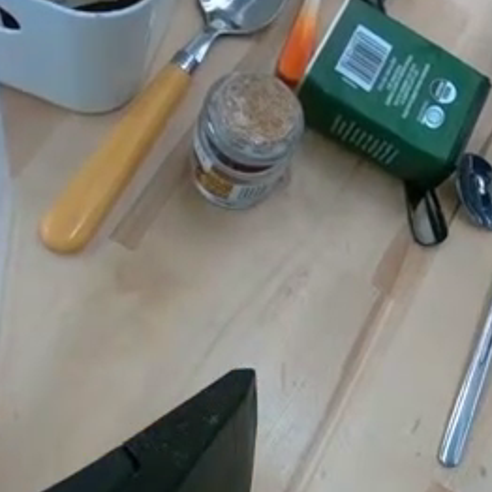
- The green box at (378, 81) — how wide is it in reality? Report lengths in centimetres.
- 8.0 cm
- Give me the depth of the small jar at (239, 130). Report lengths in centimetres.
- 22.4 cm
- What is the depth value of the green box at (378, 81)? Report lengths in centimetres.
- 27.8 cm
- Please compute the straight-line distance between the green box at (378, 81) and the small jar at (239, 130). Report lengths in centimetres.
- 8.5 cm
